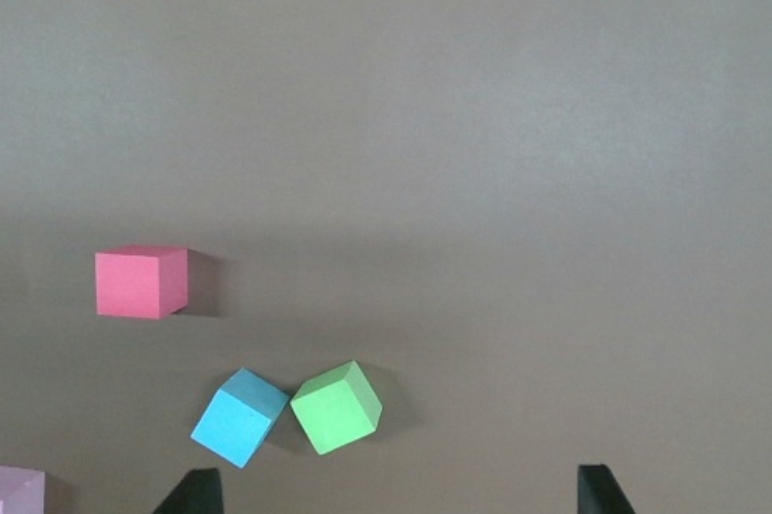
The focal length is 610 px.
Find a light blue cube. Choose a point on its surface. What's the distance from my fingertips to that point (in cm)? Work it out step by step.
Where the fingertips would meet: pixel (402, 474), depth ≈ 16.4 cm
Light blue cube: pixel (245, 407), depth ≈ 56.5 cm
Forward = object depth - fingertip depth = 56.5 - 16.4 = 40.1 cm
Right of the fingertips ≈ -17.3 cm
Down from the fingertips ≈ 8.4 cm
Straight-line distance = sqrt(forward^2 + right^2 + down^2) = sqrt(40.1^2 + (-17.3)^2 + 8.4^2) = 44.5 cm
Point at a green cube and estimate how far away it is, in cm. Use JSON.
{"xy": [336, 407], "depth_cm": 56.2}
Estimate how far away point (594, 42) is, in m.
0.567
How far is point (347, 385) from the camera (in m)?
0.560
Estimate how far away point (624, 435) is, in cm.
61.9
